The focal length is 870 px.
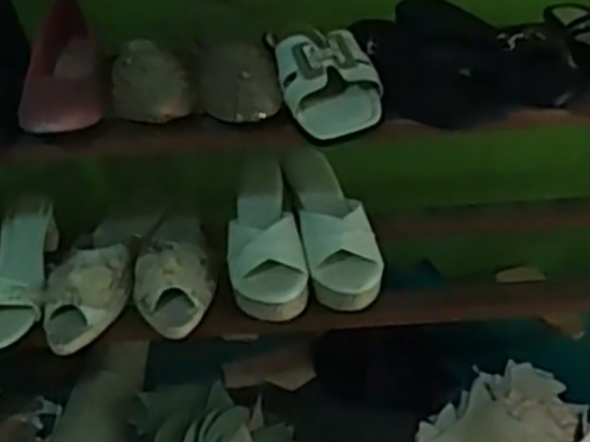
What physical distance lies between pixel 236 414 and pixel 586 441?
1.379 ft

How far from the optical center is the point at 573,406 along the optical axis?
1036mm

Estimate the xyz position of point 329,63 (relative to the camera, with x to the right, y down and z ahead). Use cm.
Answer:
(3.2, -14.6, 80.6)

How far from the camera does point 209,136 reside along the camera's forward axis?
827 millimetres

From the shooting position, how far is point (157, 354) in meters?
1.186

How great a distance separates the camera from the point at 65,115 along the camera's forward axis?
771mm

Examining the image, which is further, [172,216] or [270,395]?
[270,395]

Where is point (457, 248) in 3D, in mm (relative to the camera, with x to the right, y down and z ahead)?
(250, 42, 1328)

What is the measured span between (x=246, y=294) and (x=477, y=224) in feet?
1.132

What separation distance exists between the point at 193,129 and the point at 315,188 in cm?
20.6

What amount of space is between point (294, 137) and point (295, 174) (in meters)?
0.195

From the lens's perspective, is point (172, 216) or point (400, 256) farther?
point (400, 256)

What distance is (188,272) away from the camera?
0.931m

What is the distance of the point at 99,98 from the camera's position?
0.813m

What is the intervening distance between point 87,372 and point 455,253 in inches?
22.69

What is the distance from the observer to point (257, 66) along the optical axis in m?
0.816

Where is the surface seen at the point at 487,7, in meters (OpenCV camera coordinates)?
(0.243, -0.269, 1.103)

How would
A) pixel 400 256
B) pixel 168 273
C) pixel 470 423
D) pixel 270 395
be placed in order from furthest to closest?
pixel 400 256 → pixel 270 395 → pixel 470 423 → pixel 168 273

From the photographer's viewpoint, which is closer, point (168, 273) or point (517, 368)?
point (168, 273)

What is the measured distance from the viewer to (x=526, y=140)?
1209 millimetres

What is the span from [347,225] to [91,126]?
29.4 centimetres

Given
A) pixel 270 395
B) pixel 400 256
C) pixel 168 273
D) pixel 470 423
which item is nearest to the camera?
pixel 168 273

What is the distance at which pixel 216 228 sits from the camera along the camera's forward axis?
1058 millimetres
